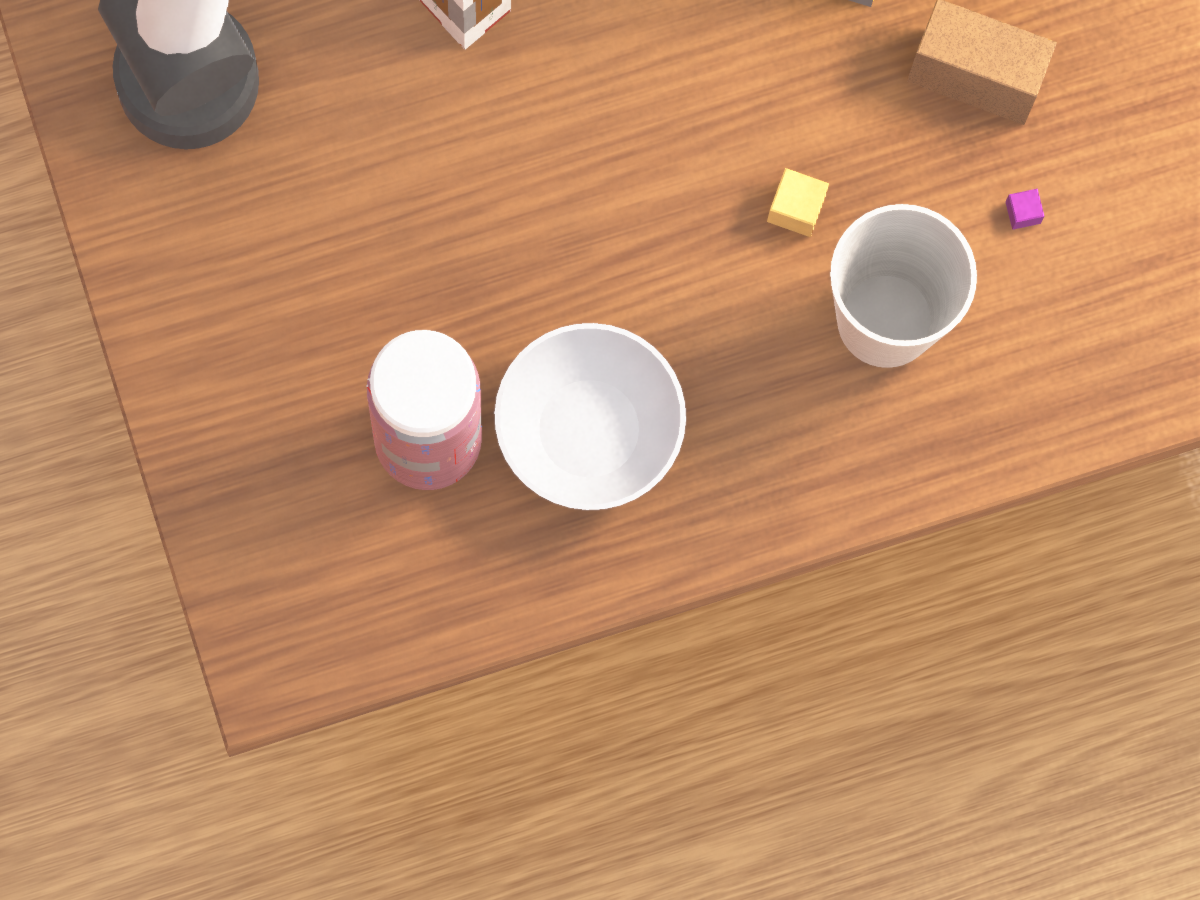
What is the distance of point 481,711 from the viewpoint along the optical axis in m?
2.84

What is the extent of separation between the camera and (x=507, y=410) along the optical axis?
2.23 metres

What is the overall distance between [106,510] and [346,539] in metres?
0.66

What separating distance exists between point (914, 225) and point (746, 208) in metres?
0.13

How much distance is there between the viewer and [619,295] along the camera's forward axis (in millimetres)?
2276

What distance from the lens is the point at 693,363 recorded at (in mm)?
2269

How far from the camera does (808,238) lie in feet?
7.50

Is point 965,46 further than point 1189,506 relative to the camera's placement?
No

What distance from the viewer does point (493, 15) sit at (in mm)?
2290

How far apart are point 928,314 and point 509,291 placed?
243mm

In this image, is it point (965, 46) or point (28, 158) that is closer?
point (965, 46)

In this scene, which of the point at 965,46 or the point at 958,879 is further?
the point at 958,879

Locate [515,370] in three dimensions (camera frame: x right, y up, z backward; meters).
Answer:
(-0.048, 0.045, -2.231)

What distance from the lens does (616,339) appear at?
88.22 inches

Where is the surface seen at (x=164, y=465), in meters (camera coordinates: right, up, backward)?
(-0.250, -0.009, -2.248)

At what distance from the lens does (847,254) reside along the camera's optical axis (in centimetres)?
220.6

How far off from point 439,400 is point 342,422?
0.16 metres
